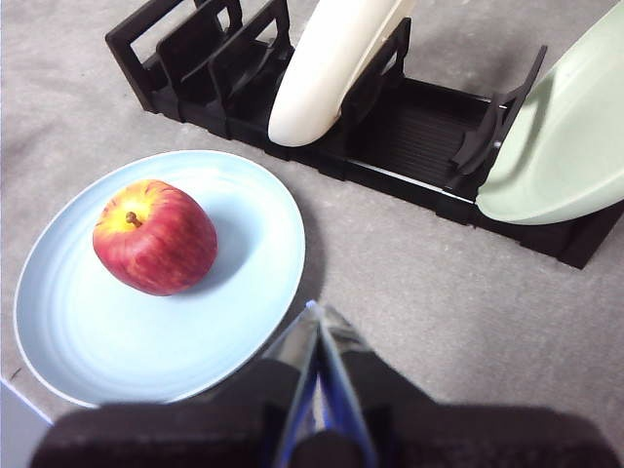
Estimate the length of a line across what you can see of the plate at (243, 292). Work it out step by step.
True size ≈ 19.9 cm
Edge pixels: (17, 287), (302, 267)
Apparent size = √((302 − 17)² + (287 − 267)²) = 286 px
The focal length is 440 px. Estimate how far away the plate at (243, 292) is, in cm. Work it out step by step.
Distance from the camera = focal length × true size ÷ apparent size = 440 × 19.9 ÷ 286 = 30.6 cm
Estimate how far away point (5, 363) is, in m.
0.298
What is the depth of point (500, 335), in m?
0.269
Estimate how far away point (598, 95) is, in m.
0.296
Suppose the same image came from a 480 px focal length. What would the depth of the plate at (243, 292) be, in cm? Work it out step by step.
Distance from the camera = focal length × true size ÷ apparent size = 480 × 19.9 ÷ 286 = 33.4 cm
